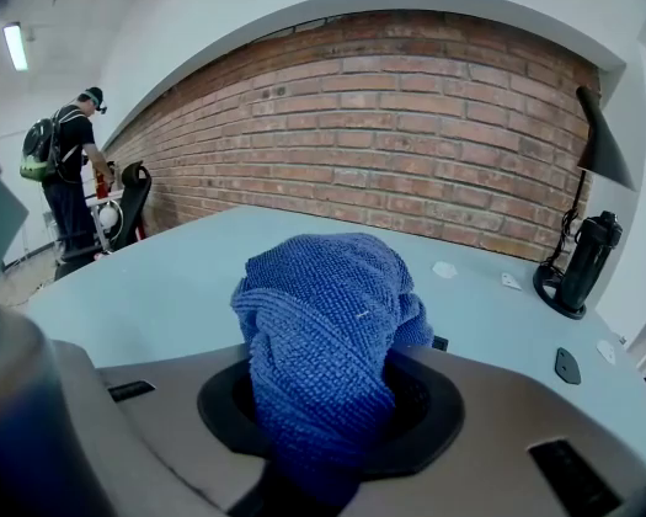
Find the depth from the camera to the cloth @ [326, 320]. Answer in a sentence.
As far as I can tell, the cloth @ [326, 320] is 2 inches from the camera.
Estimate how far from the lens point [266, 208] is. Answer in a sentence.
The camera depth at point [266, 208] is 29 inches.
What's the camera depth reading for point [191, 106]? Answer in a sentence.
The camera depth at point [191, 106] is 28 inches.
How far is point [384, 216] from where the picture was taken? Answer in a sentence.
Point [384, 216] sits 22 inches from the camera.
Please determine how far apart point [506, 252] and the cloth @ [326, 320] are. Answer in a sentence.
In the real scene, point [506, 252] and the cloth @ [326, 320] are separated by 26 inches, point to point.
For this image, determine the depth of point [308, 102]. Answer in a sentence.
Point [308, 102] sits 19 inches from the camera.
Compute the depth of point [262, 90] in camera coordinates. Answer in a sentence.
In this image, the depth of point [262, 90] is roughly 21 inches.
